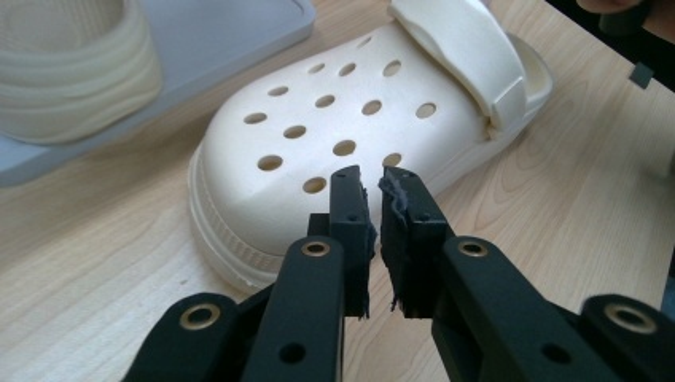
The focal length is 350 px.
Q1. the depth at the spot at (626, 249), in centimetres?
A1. around 25.2 cm

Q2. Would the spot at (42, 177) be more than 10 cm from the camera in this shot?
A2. yep

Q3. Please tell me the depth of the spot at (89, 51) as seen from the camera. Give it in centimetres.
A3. around 14.1 cm

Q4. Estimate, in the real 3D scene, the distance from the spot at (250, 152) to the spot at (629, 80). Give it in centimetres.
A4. around 44.4 cm

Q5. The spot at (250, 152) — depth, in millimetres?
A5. around 134 mm

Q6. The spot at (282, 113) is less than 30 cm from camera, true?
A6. yep

